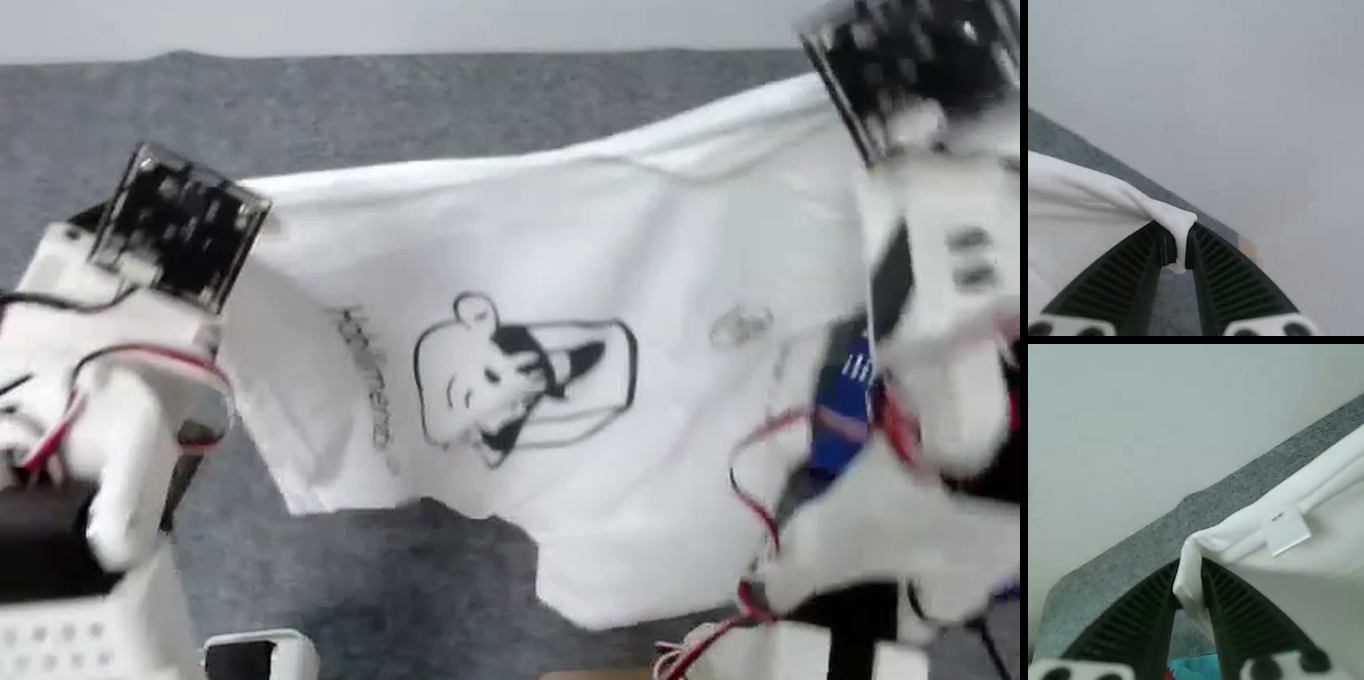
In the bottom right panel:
distance from camera to the surface at <1078, 594> - 600 millimetres
camera depth of the surface at <1100, 655> - 81 millimetres
3D distance between the surface at <1047, 354> and the surface at <1166, 376> - 140 millimetres
Distance (the surface at <1288, 659>, the surface at <1078, 594>) - 591 millimetres
more remote of the surface at <1103, 388> and the surface at <1288, 659> - the surface at <1103, 388>
3D dist the surface at <1103, 388> to the surface at <1148, 640> - 397 millimetres
the surface at <1148, 640> vs the surface at <1166, 376> nearer - the surface at <1148, 640>
depth to the surface at <1047, 354> - 380 millimetres
